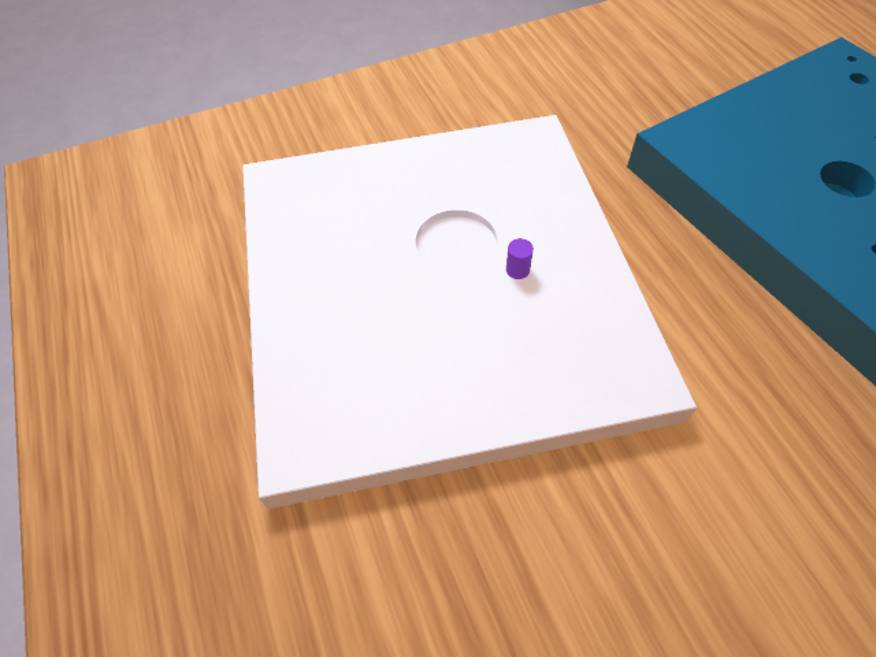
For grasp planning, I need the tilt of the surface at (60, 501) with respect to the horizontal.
0 degrees
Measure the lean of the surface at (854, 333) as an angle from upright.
0 degrees
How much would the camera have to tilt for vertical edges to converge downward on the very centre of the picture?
33 degrees
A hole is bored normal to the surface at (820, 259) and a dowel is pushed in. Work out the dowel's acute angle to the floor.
90 degrees
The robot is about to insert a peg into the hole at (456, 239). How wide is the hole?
4.0 cm
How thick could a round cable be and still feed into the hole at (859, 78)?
1.0 cm
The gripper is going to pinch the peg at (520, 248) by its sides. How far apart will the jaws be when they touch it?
1.1 cm
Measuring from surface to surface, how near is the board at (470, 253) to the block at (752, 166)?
3.1 cm
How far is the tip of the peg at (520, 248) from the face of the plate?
1.6 cm
